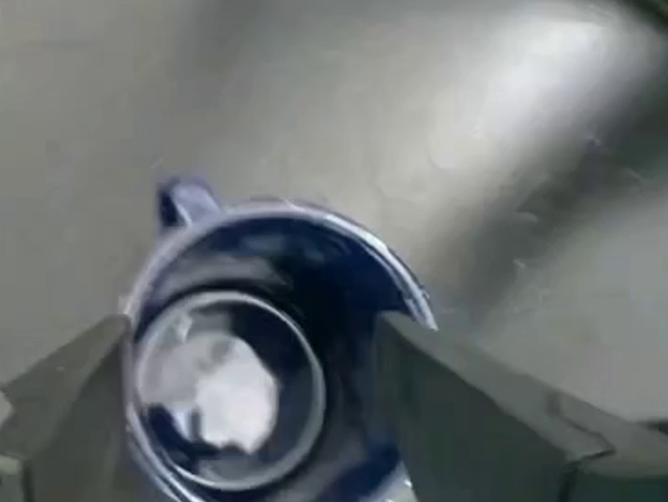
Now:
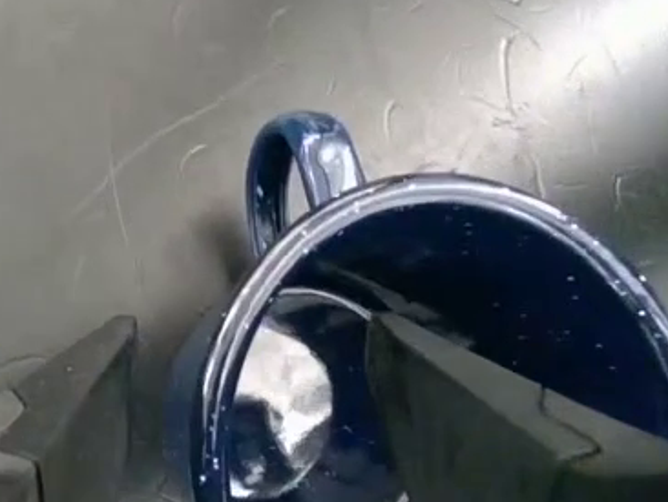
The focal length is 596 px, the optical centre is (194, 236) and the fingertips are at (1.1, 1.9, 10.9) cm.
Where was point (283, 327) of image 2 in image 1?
[222, 328]
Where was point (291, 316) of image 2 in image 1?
[225, 318]
